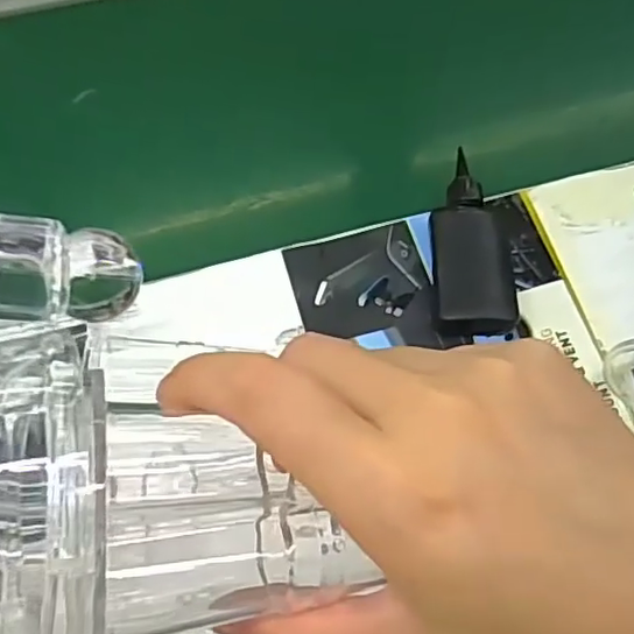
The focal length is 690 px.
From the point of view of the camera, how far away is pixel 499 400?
0.533ft

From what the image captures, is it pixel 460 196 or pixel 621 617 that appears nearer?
pixel 621 617

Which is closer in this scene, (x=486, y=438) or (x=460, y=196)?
(x=486, y=438)

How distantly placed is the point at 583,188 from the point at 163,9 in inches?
16.15

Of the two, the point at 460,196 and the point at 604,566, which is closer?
the point at 604,566

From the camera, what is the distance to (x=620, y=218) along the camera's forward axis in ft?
1.62

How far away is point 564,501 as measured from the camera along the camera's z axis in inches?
5.99

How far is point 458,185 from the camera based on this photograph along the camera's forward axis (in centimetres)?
49.1

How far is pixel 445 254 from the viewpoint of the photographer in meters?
0.47

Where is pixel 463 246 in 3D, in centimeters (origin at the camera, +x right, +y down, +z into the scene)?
(10.3, -4.9, 47.5)

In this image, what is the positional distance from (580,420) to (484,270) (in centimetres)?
30.7

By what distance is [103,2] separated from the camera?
636 millimetres

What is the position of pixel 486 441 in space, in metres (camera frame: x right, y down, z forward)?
(0.039, 0.028, 0.154)

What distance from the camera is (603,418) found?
0.18m

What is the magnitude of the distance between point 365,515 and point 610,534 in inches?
2.33

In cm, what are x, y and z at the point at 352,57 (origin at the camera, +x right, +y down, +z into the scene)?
(3.8, -26.1, 70.2)

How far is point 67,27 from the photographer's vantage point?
0.65m

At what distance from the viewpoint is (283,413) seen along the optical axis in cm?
15.2

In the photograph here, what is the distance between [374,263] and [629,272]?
18.0 centimetres

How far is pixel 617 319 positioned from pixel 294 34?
42.0 cm
